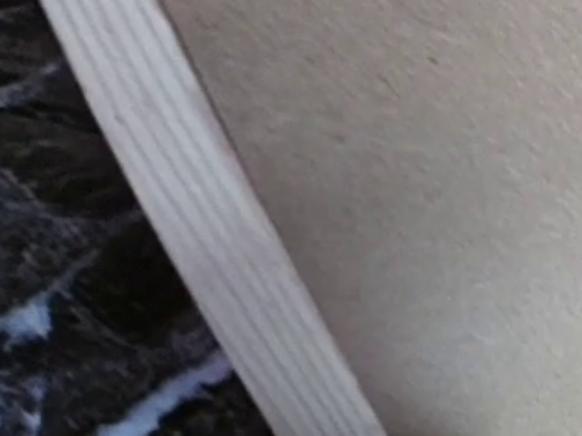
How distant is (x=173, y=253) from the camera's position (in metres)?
0.08

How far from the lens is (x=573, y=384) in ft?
0.36

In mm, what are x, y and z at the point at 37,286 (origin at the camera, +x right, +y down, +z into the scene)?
(-41, 11, 98)

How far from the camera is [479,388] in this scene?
105 mm

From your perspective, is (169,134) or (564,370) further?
(564,370)

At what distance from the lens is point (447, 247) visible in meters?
0.10

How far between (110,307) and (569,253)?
8.0cm

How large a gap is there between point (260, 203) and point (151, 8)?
0.03 m

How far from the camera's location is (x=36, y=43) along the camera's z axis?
0.10 meters

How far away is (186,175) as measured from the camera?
83 mm

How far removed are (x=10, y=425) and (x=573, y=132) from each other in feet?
0.36

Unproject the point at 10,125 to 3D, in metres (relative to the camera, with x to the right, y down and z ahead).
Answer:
(-0.045, -0.015, 0.095)

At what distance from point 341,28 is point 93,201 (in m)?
0.05

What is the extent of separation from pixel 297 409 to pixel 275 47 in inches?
2.09

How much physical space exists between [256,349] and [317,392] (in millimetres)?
11

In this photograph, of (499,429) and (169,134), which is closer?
(169,134)

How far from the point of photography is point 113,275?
0.330ft

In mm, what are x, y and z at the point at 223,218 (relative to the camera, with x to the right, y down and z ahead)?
(-9, 0, 84)

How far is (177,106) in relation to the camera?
8.2 cm

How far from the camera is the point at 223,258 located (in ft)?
0.28
